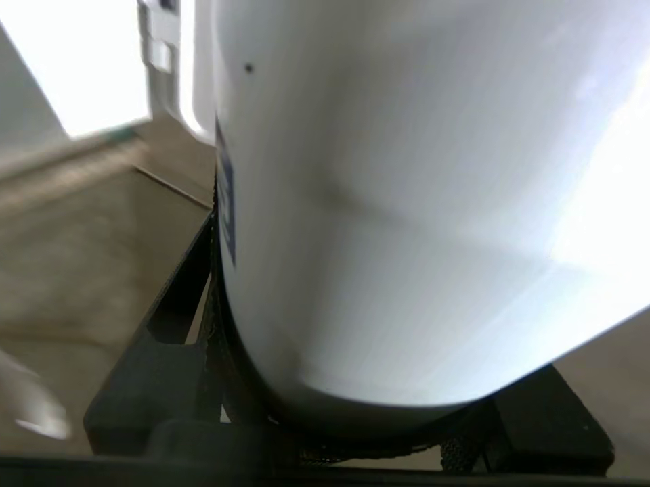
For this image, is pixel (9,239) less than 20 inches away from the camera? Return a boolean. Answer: False
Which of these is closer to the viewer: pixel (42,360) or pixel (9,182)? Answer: Pixel (9,182).
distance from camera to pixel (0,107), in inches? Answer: 9 inches.
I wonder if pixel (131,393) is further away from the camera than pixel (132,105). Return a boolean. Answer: False
